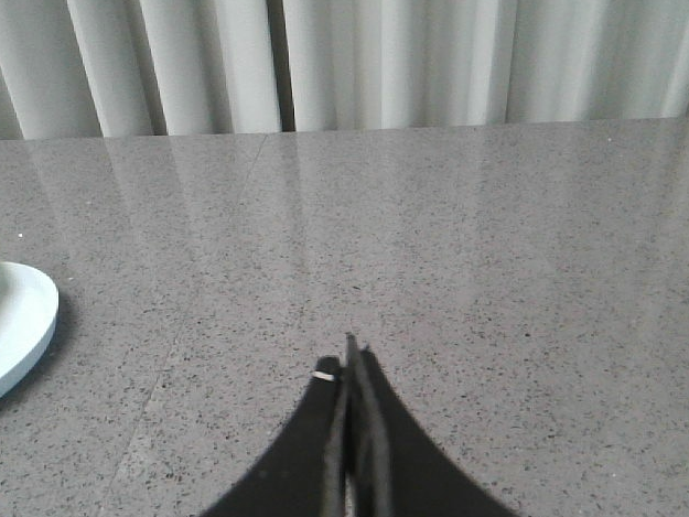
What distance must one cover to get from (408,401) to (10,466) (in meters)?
0.217

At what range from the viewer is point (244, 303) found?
15.81 inches

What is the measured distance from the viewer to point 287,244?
1.547 ft

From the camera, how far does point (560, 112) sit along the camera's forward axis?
2.359 feet

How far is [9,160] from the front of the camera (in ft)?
2.196

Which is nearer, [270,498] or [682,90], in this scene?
[270,498]

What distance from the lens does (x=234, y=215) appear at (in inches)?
20.56

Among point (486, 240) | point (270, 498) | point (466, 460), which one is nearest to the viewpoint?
point (270, 498)

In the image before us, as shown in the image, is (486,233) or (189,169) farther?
(189,169)

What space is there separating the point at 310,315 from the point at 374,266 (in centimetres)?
7.9

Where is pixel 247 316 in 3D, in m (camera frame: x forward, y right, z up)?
(0.387, -0.069, -0.042)

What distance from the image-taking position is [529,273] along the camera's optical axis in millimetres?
420

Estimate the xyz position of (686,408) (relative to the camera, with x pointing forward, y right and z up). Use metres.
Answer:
(0.305, 0.188, -0.082)

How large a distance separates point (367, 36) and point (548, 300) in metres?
0.432

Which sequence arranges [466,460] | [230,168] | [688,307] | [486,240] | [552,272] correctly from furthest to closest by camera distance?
[230,168]
[486,240]
[552,272]
[688,307]
[466,460]

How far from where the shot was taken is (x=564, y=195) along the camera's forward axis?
0.526m

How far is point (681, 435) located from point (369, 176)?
14.89 inches

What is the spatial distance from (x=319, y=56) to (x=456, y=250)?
0.365 metres

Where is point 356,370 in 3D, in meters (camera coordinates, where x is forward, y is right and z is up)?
(0.103, 0.002, -0.021)

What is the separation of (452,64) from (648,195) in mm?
296

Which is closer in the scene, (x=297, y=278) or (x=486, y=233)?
(x=297, y=278)

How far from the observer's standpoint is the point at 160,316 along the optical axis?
39.3 cm

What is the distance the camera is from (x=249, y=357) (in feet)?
1.156
